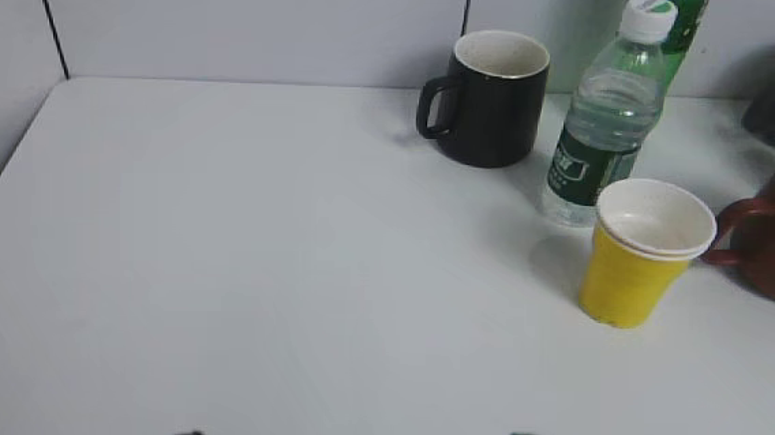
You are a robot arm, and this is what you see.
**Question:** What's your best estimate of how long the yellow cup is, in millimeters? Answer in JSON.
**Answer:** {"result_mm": 97}

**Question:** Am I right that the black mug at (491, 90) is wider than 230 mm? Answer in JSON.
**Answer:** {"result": false}

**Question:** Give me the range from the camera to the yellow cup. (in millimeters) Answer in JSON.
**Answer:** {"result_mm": 457}

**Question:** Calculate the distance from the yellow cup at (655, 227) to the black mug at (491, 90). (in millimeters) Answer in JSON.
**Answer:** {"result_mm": 173}

